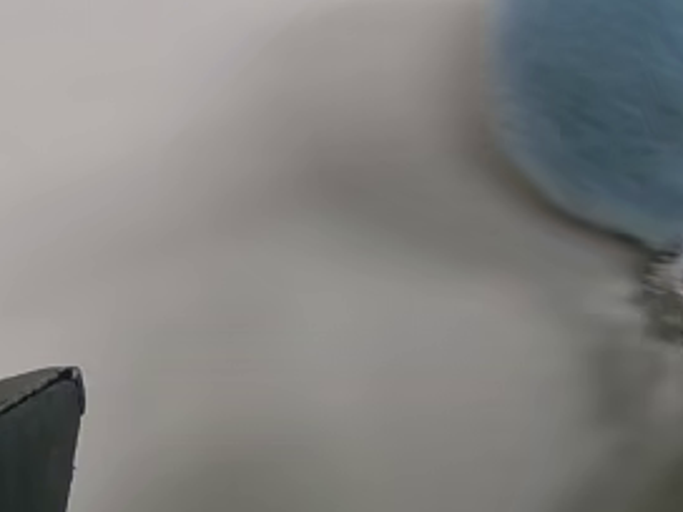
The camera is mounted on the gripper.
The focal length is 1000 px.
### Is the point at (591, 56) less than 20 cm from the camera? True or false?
true

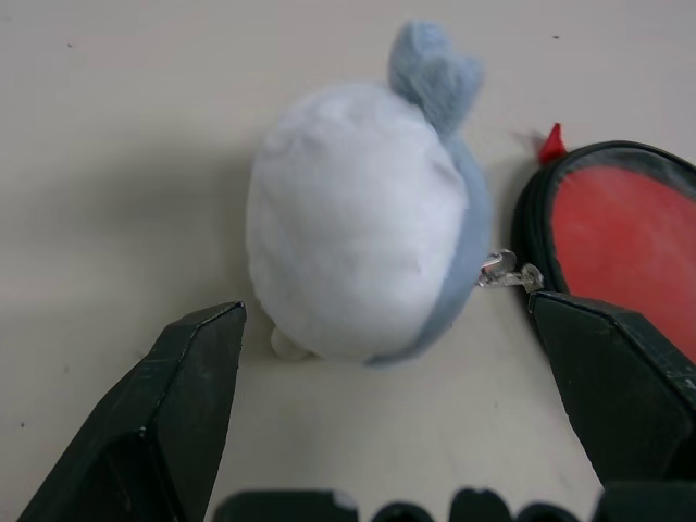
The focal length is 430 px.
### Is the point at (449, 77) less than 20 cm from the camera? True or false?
true

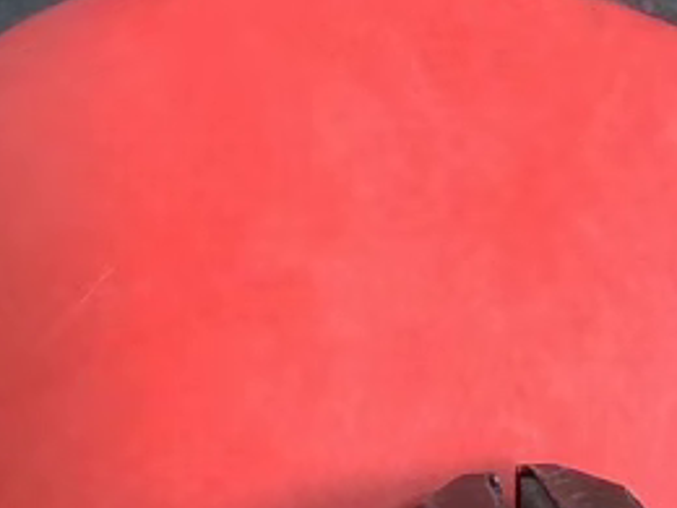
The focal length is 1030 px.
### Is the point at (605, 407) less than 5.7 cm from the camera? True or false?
false

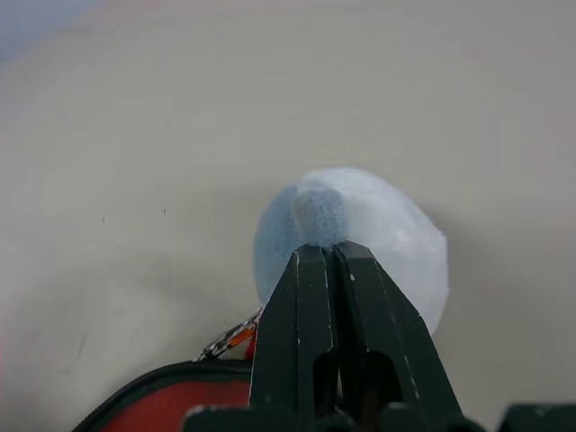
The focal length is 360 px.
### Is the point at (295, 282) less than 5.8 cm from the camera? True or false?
false

